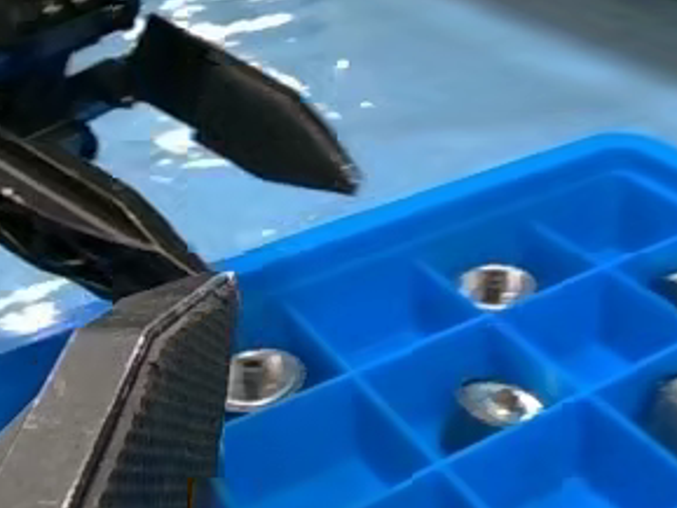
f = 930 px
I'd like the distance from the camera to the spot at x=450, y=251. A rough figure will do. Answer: roughly 35 centimetres
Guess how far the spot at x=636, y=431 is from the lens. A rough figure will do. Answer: roughly 26 centimetres
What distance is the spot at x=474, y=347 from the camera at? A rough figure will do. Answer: roughly 31 centimetres
